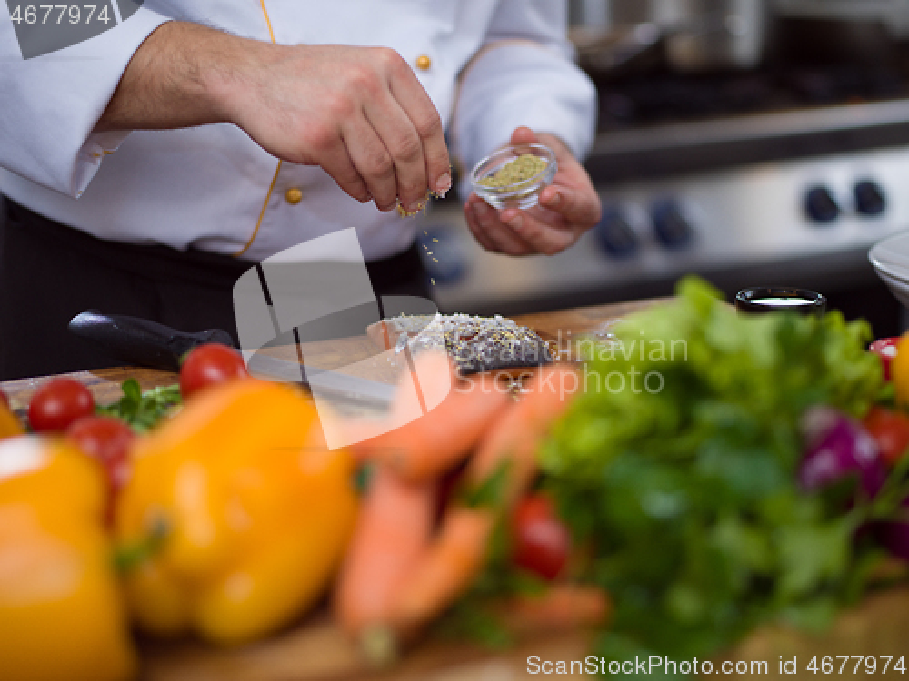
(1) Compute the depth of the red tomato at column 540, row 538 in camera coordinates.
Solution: 60.2 cm from the camera.
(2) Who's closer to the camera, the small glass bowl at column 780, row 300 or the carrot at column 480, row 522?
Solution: Looks like the carrot.
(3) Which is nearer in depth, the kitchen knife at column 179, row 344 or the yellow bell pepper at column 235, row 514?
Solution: The yellow bell pepper, it seems.
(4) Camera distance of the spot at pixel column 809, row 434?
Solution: Looks like 60.3 cm.
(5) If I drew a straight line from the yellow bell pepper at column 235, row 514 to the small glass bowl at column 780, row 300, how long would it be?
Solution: Close to 48.6 cm.
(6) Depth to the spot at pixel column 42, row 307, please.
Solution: The depth is 116.3 cm.
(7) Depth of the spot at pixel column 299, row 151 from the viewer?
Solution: Maybe 90.4 cm.
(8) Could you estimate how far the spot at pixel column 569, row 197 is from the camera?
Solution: About 114.7 cm.
